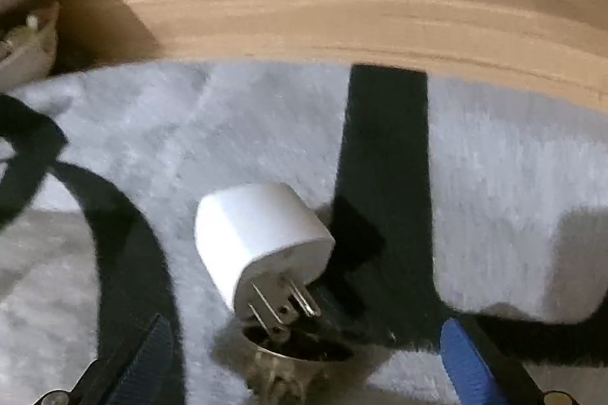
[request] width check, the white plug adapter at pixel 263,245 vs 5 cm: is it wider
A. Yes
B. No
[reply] B
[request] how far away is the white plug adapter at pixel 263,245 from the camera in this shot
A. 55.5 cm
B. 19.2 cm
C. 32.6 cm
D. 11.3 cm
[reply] D
